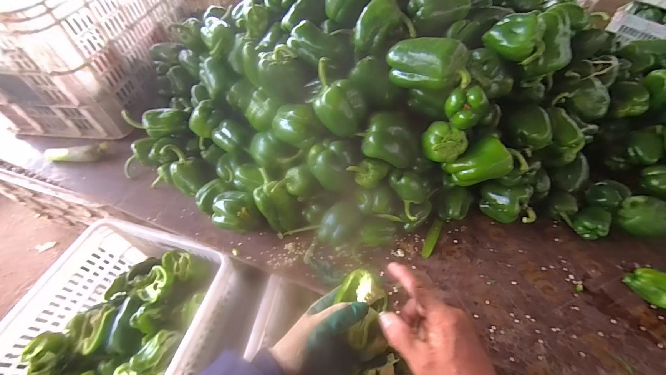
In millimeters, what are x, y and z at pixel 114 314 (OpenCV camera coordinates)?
(-462, 269, 595)

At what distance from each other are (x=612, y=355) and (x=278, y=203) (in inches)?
21.46

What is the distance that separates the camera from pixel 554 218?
53.9cm

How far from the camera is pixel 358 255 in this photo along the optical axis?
509 mm

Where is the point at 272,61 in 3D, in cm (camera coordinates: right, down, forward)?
(-9.9, -20.5, 45.6)

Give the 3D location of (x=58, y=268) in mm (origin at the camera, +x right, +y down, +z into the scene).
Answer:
(-585, 172, 598)

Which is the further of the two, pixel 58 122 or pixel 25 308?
pixel 58 122

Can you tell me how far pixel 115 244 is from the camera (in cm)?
71.9

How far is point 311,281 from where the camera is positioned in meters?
0.478

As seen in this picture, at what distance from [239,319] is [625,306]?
728mm

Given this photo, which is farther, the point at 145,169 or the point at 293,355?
the point at 145,169

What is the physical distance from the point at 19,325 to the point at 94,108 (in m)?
0.466

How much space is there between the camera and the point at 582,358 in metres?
0.396

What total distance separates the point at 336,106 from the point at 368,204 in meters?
0.179

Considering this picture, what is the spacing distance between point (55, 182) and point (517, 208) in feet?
3.227

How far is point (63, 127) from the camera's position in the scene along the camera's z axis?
73.0 cm

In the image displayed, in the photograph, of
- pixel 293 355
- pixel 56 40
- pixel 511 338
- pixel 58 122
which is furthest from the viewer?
pixel 58 122

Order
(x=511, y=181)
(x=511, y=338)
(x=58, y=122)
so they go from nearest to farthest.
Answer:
(x=511, y=338) < (x=511, y=181) < (x=58, y=122)

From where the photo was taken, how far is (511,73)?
53.7 cm

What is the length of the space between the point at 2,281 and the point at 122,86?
81.2 cm

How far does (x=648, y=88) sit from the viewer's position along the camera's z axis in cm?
61.0

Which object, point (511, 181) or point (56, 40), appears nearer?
point (511, 181)

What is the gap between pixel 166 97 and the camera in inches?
30.99
